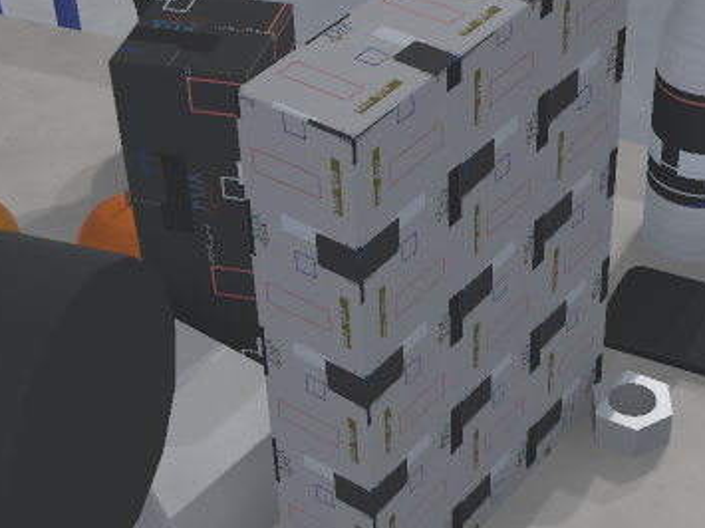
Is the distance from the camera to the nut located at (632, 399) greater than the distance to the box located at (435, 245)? yep
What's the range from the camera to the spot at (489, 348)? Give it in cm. I'd estimate 71.1 centimeters.
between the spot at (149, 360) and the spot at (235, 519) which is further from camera It's the spot at (235, 519).
